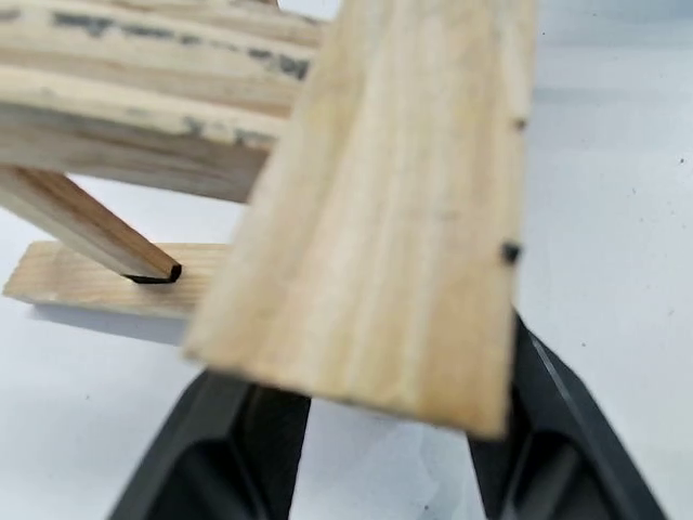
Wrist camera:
<question>Depth reading at the surface at (635,467)?</question>
<answer>Around 5.8 centimetres</answer>
<question>Let me know the depth of the surface at (592,410).</question>
<answer>Around 6.2 centimetres</answer>
<question>What's the depth of the surface at (361,204) in this frame?</question>
<answer>Around 6.1 centimetres</answer>
<question>Depth of the surface at (291,471) from the viewer?</question>
<answer>Around 7.6 centimetres</answer>
<question>Distance between the surface at (635,467) and the surface at (592,410) please</question>
<answer>Around 1.1 centimetres</answer>
